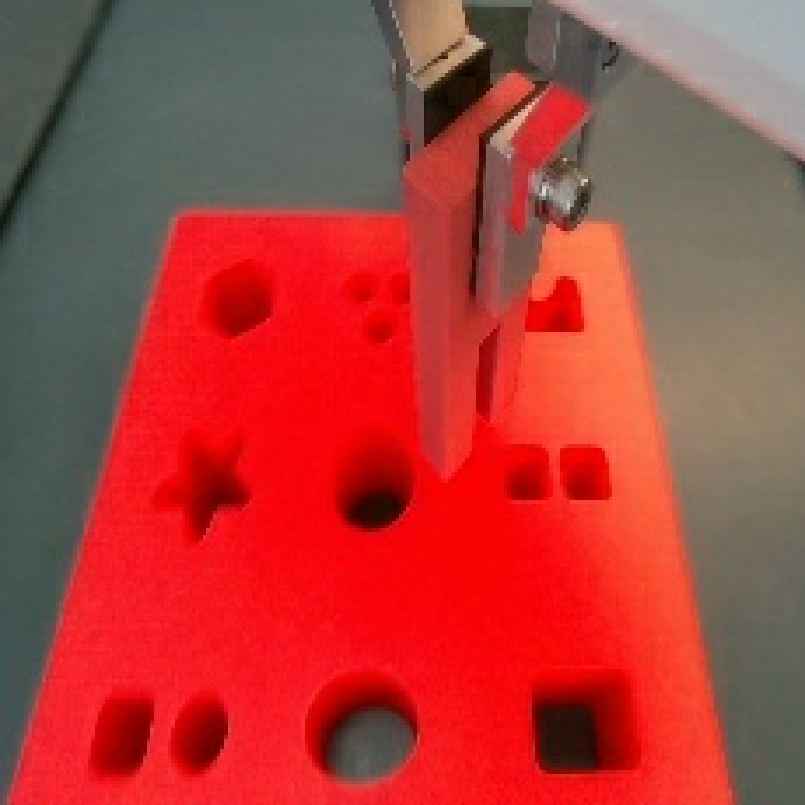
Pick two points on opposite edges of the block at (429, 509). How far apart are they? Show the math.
Real size ≈ 22.7 cm
Edge pixels: (92, 509), (673, 509)
Size in the image = 673 - 92 = 581 px
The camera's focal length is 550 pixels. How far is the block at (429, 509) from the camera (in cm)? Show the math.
Distance = focal length · real size / size in the image = 550 · 22.7 / 581 = 21.5 cm
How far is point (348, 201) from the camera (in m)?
0.359
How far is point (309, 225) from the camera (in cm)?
27.8
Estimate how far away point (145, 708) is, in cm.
18.8
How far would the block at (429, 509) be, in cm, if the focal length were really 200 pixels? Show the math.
Distance = focal length · real size / size in the image = 200 · 22.7 / 581 = 7.8 cm
